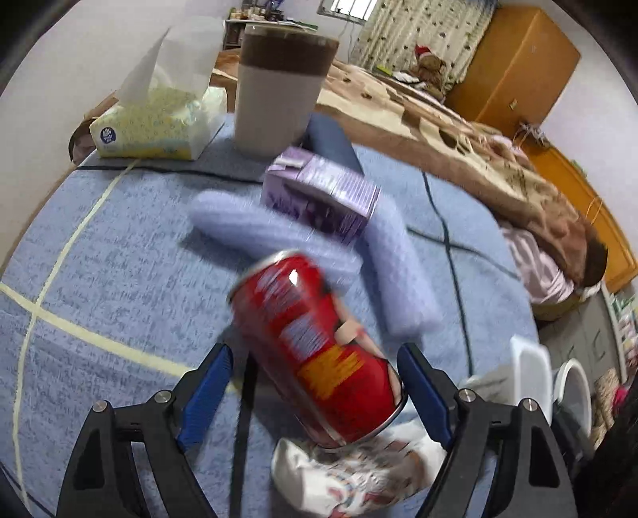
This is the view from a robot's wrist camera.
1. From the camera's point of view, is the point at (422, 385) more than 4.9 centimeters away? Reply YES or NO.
YES.
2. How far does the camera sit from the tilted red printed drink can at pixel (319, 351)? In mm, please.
88
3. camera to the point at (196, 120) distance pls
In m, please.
0.159
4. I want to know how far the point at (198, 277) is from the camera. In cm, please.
13.5
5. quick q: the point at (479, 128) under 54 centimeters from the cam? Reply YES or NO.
NO.
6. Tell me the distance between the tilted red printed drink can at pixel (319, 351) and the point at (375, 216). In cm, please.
11.3
